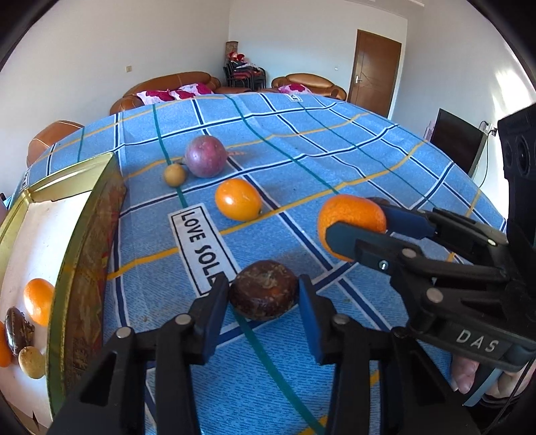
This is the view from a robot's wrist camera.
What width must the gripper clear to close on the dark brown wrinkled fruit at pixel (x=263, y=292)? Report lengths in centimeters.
The dark brown wrinkled fruit at pixel (x=263, y=292): about 4 cm.
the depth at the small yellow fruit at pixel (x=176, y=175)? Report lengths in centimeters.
21 cm or so.
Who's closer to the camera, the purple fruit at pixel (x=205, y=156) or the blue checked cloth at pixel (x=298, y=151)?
That's the purple fruit.
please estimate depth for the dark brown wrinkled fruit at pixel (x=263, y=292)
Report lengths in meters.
0.10 m from the camera.
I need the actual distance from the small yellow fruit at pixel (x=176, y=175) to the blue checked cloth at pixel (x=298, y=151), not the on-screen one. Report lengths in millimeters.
It comes to 174 mm.
